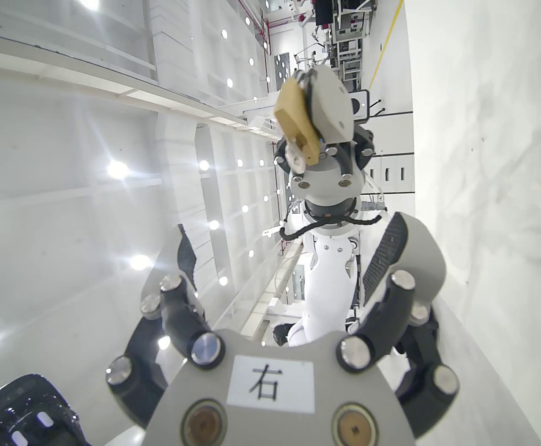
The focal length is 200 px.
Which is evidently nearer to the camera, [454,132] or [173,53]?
[454,132]

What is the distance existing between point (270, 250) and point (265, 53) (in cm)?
595.2

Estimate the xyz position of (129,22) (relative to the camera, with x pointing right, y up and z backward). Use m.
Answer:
(-2.080, 2.710, -2.607)

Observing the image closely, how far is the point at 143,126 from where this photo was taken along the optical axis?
306.0cm

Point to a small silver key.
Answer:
[295, 156]

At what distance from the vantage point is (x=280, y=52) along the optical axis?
5.802m

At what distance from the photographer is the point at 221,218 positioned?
4542 millimetres

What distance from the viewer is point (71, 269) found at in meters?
2.309

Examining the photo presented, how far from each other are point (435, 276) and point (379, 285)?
0.070 ft

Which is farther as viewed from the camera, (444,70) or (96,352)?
(96,352)

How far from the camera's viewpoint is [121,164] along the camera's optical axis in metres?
2.797

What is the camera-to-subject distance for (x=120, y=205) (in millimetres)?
2812

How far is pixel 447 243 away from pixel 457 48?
271mm

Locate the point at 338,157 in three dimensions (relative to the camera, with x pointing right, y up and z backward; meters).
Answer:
(0.051, 0.042, -0.158)

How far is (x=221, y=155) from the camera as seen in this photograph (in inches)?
182.42

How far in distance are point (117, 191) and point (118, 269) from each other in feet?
3.725

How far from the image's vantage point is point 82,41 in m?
2.113

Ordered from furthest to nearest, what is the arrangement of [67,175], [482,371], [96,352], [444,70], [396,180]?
[96,352]
[67,175]
[396,180]
[444,70]
[482,371]
